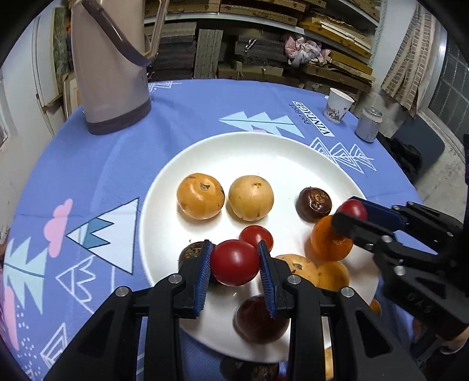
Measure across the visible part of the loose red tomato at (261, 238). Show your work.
Real span ~ 2.9 cm
Opposite edges: (243, 229), (273, 245)
Span in the image = sqrt((273 - 243)**2 + (245 - 229)**2) = 34 px
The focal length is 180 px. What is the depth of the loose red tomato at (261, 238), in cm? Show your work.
Depth = focal length * real span / span in the image = 180 * 2.9 / 34 = 15.4 cm
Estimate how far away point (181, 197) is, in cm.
15.6
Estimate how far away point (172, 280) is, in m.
0.076
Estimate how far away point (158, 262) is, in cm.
12.9
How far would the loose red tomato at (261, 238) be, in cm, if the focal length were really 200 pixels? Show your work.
Depth = focal length * real span / span in the image = 200 * 2.9 / 34 = 17.1 cm
